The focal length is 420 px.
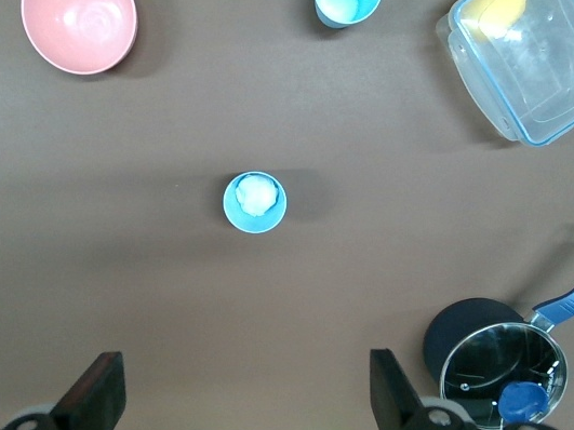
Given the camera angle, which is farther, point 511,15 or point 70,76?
point 70,76

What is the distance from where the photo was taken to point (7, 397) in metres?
0.659

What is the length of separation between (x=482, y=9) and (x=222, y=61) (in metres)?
0.320

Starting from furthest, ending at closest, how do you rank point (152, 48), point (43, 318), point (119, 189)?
point (43, 318)
point (119, 189)
point (152, 48)

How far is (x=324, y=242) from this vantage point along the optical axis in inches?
23.82

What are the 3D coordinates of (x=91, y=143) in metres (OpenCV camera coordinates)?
(-0.269, -0.099, 0.563)

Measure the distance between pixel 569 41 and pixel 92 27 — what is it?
22.98 inches

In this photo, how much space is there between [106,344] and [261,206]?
0.328 metres

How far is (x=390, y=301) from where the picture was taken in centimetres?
63.0

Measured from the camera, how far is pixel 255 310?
2.065 ft

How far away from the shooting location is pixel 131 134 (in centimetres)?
56.2

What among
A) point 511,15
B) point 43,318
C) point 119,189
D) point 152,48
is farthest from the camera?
point 43,318

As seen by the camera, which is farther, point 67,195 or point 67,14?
point 67,195

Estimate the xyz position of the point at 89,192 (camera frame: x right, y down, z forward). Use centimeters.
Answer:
(-27.9, -3.1, 58.0)

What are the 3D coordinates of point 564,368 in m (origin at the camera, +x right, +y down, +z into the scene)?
(0.375, 0.208, 0.575)

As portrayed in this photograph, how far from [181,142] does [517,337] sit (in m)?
0.527

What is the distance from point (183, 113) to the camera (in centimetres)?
55.7

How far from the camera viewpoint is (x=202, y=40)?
0.534 metres

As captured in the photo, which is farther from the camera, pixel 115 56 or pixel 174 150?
pixel 174 150

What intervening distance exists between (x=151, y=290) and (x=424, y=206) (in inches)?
16.28

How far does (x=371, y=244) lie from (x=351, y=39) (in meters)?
0.282

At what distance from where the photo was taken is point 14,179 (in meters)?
0.573

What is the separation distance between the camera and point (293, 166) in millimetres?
577
